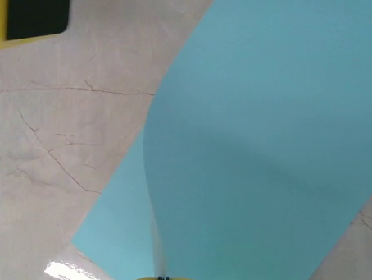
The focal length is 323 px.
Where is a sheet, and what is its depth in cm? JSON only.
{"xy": [277, 155], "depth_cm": 13.6}
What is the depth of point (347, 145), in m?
0.129
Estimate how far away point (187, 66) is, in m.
0.150
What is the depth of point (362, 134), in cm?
12.7
